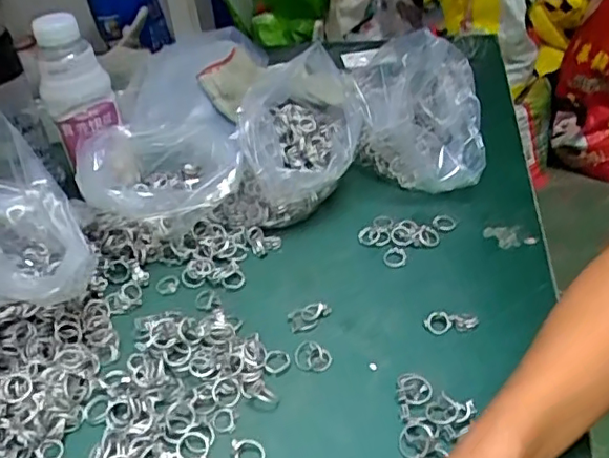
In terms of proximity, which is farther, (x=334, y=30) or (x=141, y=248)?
(x=334, y=30)

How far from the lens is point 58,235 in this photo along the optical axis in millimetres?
504

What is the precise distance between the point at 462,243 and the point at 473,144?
107 mm

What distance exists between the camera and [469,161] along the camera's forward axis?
61.5cm

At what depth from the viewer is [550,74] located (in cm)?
181.4

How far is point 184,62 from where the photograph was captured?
830 millimetres

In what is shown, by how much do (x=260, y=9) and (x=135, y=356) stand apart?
147.0cm

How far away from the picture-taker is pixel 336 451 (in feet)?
1.398

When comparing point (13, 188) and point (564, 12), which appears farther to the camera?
point (564, 12)

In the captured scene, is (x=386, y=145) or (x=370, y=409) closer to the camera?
(x=370, y=409)

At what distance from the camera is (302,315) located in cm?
52.3

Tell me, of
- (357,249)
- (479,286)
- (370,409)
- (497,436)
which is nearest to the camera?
(497,436)

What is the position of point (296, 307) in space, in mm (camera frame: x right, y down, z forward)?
(-7, 67, 531)

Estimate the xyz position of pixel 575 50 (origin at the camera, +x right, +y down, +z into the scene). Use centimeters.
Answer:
(74.8, -49.0, 171.4)

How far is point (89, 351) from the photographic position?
1.657 feet

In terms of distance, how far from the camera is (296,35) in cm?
169.4

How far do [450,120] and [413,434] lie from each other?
1.127ft

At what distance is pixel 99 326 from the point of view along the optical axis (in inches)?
20.86

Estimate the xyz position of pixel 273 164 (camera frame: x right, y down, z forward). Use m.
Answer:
(-0.031, -0.065, 0.628)

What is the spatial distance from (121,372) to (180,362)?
0.048 meters

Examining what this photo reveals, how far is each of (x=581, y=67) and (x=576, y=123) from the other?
0.537ft

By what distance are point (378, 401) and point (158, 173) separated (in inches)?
14.37

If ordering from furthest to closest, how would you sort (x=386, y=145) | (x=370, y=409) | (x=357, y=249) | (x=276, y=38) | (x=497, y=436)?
1. (x=276, y=38)
2. (x=386, y=145)
3. (x=357, y=249)
4. (x=370, y=409)
5. (x=497, y=436)
